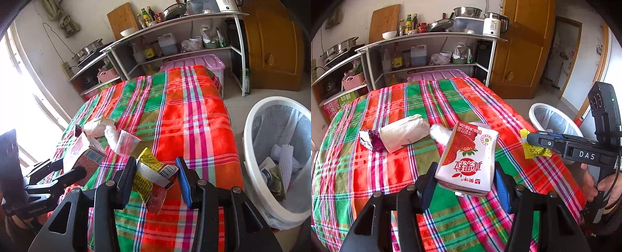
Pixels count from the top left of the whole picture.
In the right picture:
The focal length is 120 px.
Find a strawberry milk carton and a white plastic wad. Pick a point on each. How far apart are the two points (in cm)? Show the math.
Strawberry milk carton: at (468, 158), depth ≈ 10.7 cm
White plastic wad: at (439, 132), depth ≈ 19.3 cm
Difference in the image plane ≈ 5.0 cm
Depth difference = 19.3 - 10.7 = 8.6 cm
Distance = sqrt(difference in the image plane^2 + depth difference^2) = sqrt(5.0^2 + 8.6^2) = 9.9 cm
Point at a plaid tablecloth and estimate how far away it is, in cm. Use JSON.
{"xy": [389, 174], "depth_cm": 15.3}
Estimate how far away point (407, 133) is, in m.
0.182
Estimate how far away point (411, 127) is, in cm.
18.4
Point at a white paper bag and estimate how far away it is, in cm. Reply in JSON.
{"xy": [404, 132], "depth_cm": 17.9}
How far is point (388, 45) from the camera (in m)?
0.688
